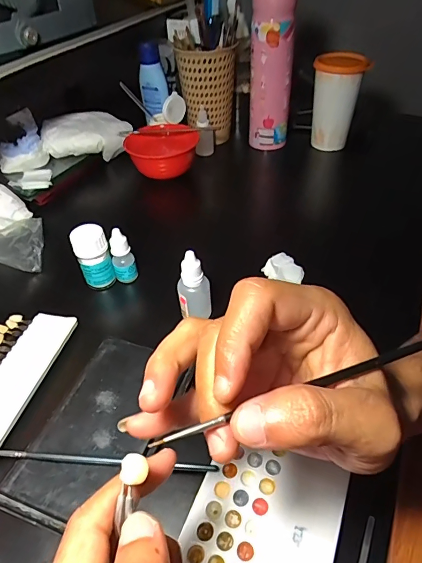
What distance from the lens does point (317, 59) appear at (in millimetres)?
554

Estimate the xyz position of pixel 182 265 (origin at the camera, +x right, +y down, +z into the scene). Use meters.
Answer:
(-0.025, -0.014, 0.358)

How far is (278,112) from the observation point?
2.005 feet

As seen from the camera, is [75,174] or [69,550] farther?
[75,174]

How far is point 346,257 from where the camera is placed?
2.658ft

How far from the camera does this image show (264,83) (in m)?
0.576

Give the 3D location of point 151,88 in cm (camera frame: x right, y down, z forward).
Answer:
(-9.4, -30.3, 63.0)

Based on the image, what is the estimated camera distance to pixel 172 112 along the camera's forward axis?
614mm

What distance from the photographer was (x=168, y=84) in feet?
2.101

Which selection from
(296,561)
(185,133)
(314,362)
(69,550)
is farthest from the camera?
(185,133)

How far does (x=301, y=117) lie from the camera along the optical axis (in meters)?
0.681

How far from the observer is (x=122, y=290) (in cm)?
44.5

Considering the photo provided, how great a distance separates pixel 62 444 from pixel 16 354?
12.0 cm

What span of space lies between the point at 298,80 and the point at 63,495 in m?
0.638

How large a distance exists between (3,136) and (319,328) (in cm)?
60.7

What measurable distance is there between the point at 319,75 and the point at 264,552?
0.574 meters

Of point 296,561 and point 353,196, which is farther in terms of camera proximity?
point 353,196

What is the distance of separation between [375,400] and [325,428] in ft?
0.090

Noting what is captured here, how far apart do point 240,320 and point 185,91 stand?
21.95 inches

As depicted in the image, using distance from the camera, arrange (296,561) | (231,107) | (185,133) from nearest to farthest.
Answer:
(296,561)
(185,133)
(231,107)

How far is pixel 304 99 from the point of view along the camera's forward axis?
2.159 feet

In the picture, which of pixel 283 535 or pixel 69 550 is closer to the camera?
pixel 69 550

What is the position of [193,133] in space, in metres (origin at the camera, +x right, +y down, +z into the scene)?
(-0.025, -0.218, 0.589)
